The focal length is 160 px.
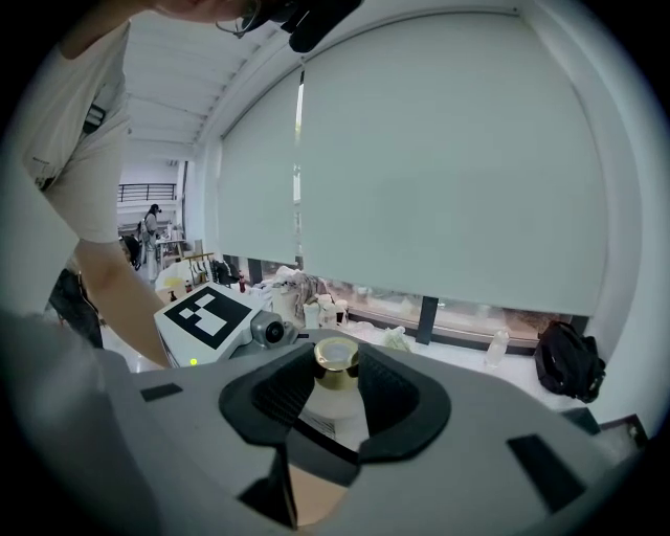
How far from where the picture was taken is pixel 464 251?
0.60m

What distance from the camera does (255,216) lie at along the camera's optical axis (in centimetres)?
145.4

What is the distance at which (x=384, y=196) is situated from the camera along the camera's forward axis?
2.516 ft

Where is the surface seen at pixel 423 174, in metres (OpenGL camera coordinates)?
(0.413, 0.446, -0.640)

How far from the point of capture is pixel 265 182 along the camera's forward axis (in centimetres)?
130.5

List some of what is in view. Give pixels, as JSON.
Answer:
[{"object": "gold cap", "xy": [336, 356]}]

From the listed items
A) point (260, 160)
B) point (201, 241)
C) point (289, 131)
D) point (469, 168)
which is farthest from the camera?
point (201, 241)

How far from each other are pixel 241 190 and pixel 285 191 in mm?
879

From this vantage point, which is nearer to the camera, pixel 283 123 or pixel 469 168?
pixel 469 168

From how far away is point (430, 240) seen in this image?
2.226 feet

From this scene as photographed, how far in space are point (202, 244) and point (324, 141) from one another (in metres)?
2.56

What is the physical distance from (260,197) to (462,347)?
1955mm

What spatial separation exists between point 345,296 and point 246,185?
5.239 ft

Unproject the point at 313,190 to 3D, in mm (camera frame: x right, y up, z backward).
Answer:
(-161, 529, -1013)

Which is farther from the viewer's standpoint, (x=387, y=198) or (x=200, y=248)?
(x=200, y=248)

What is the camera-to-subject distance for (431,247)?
0.68 metres

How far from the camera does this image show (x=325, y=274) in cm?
106.8

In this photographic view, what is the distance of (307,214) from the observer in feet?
3.52
